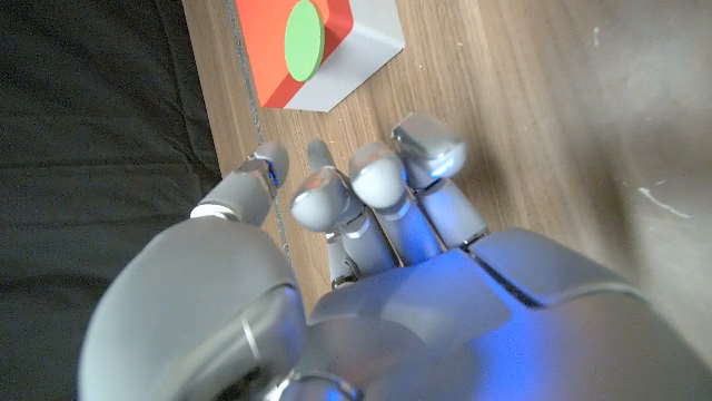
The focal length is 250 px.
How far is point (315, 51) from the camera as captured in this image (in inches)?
6.37

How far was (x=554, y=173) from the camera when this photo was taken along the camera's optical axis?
0.481 ft

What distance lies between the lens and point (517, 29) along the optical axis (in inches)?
5.83

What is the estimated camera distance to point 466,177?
7.22 inches

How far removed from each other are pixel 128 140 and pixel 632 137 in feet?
2.488

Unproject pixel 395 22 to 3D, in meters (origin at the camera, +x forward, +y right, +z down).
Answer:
(0.197, 0.036, -0.135)

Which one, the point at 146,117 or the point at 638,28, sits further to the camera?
the point at 146,117

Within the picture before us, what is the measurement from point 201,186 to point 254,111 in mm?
294

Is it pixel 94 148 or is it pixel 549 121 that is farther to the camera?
pixel 94 148

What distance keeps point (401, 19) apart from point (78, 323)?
709 millimetres

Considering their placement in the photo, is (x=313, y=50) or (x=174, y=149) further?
(x=174, y=149)

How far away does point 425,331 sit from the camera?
6.0 cm

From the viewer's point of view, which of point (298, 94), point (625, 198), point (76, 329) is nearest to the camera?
point (625, 198)

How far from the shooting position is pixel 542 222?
0.154m

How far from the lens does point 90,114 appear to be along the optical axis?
510 millimetres

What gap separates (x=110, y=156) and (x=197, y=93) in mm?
232

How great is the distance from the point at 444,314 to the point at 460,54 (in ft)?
0.572

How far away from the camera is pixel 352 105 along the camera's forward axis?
0.839 ft

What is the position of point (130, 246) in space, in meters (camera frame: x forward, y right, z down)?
(0.527, -0.467, 0.078)

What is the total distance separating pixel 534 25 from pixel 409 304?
6.63 inches

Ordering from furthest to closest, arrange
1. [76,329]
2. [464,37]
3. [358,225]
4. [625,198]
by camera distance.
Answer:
[76,329] → [464,37] → [625,198] → [358,225]

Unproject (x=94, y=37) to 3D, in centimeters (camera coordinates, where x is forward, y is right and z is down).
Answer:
(52.7, -54.6, -33.1)

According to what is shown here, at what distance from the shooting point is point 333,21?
0.521ft
